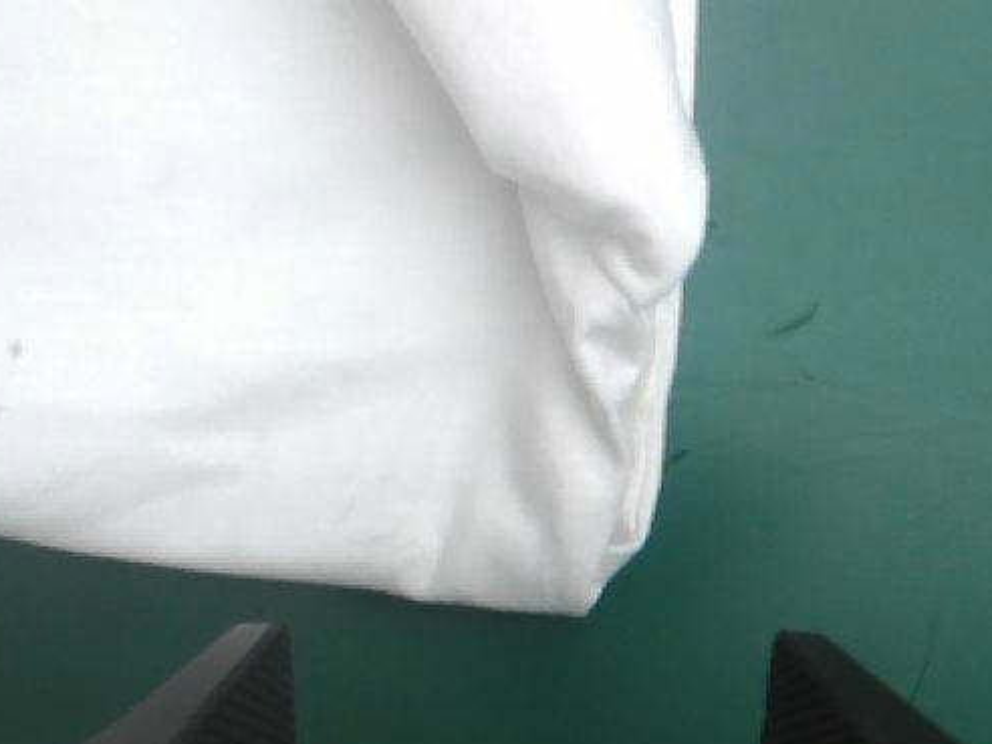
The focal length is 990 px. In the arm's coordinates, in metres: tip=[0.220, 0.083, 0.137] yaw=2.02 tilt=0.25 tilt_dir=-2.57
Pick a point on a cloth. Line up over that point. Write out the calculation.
Cloth: at (293, 291)
Spot straight below the gripper: (534, 579)
Error right in the picture ≈ -0.044 m
Error up in the picture ≈ 0.050 m
Picture right, in the arm's axes = (cos(yaw), sin(yaw)) = (cos(2.02), sin(2.02)) = (-0.434, 0.901)
Picture up, in the arm's axes = (-sin(yaw), cos(yaw)) = (-0.901, -0.434)
Move = error right · picture right + error up · picture up = -0.044 · (-0.434, 0.901) + 0.050 · (-0.901, -0.434) = (-0.026, -0.061) m
Target = tip + move = (0.220, 0.083) + (-0.026, -0.061) = (0.194, 0.022) m
Length of the move = √((-0.026)² + (-0.061)²) = 0.066 m
Lined up before moving (within 0.02 m)? 0.066 ≥ 0.02, so no
